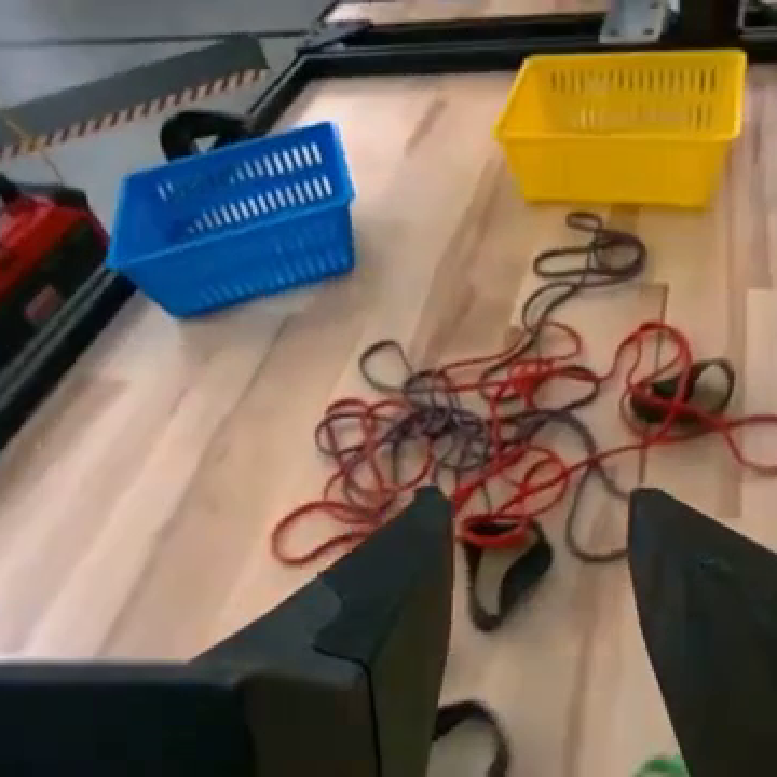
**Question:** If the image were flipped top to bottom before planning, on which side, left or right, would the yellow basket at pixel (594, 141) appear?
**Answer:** right

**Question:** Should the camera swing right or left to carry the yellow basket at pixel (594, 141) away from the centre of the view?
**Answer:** left

